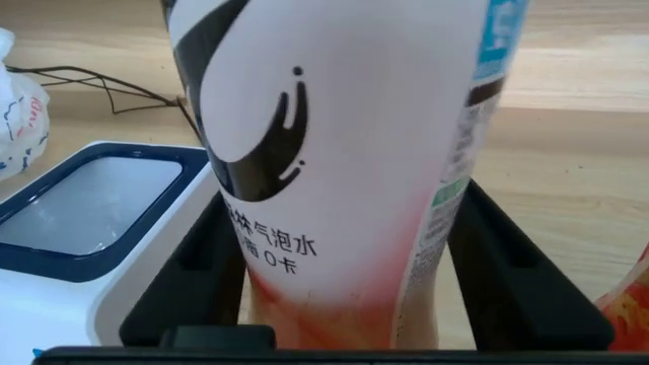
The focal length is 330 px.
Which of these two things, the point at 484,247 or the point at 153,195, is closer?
the point at 484,247

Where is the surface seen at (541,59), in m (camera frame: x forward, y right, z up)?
(0.369, 0.244, 0.138)

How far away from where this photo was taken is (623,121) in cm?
35.3

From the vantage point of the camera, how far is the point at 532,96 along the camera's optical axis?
1.278 ft

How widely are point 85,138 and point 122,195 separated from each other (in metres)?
0.31

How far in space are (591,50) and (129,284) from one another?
0.46 metres

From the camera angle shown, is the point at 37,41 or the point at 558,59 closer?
the point at 558,59

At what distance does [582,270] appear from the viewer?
0.19 m

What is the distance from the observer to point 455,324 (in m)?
0.17

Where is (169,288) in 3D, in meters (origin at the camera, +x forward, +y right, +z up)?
(0.076, -0.035, -0.024)

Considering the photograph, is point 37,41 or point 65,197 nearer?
point 65,197

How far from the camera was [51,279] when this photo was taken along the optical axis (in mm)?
120

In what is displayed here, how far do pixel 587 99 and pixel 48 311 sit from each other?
0.50 meters

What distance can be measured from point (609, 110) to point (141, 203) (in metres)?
0.48

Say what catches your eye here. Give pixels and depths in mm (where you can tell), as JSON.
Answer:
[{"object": "white bottle", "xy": [335, 152]}, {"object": "scanner", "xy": [91, 212], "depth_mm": 151}]

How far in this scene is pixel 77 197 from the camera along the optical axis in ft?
0.53

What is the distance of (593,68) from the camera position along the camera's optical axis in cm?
36.1

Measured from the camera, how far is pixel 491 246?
8.7 cm
